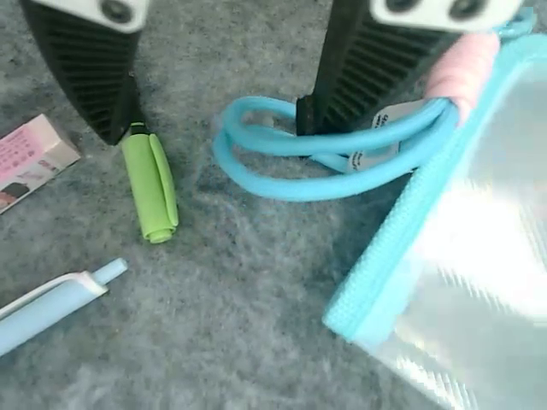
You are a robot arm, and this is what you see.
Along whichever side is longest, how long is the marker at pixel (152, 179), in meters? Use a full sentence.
Lengthwise, the marker at pixel (152, 179) comes in at around 0.047 m.
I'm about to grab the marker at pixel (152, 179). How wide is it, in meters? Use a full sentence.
Width-wise, the marker at pixel (152, 179) comes in at 0.015 m.
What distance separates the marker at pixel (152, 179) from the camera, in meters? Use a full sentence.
The camera is separated from the marker at pixel (152, 179) by 0.138 m.
